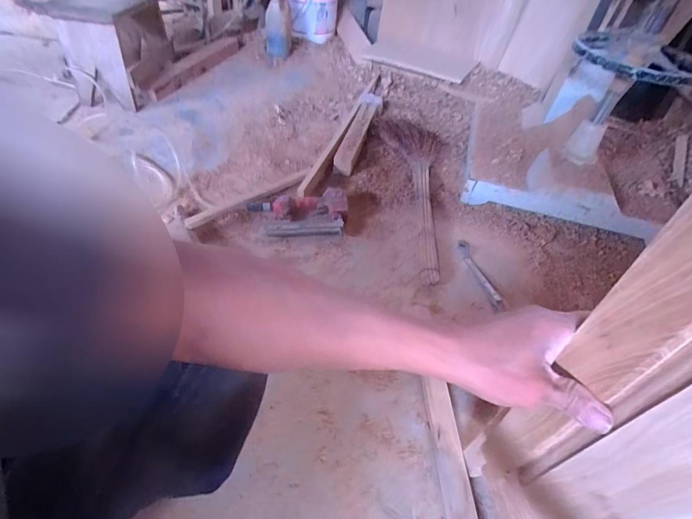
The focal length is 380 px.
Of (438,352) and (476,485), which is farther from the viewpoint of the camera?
(476,485)

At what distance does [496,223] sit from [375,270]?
411mm

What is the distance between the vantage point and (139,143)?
3.904 feet

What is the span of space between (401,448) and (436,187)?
2.586 ft

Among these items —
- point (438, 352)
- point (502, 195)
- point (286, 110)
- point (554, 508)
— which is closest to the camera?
point (438, 352)

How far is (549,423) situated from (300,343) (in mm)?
246

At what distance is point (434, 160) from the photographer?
4.225 ft

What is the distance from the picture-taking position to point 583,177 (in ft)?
3.37

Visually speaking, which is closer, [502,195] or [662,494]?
[662,494]

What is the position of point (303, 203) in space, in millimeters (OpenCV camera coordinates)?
(-125, -165, 1101)

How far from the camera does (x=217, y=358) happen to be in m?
0.27

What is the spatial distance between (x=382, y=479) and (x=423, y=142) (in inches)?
41.98

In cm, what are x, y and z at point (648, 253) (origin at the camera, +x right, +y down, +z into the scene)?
(16.9, -0.3, 20.9)

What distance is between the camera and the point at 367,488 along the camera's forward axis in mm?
602

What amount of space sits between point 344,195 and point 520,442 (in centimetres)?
79.5

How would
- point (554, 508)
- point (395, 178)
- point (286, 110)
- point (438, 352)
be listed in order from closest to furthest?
point (438, 352) < point (554, 508) < point (395, 178) < point (286, 110)

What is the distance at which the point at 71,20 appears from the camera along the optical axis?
117.6 cm

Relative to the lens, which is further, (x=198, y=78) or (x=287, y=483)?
(x=198, y=78)

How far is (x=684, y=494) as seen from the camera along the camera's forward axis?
0.749 ft

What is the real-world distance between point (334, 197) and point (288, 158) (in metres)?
0.34

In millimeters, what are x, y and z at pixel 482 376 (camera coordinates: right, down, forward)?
(103, 88, 284)

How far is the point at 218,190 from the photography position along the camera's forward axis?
113.2 centimetres

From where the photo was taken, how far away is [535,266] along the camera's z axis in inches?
40.06
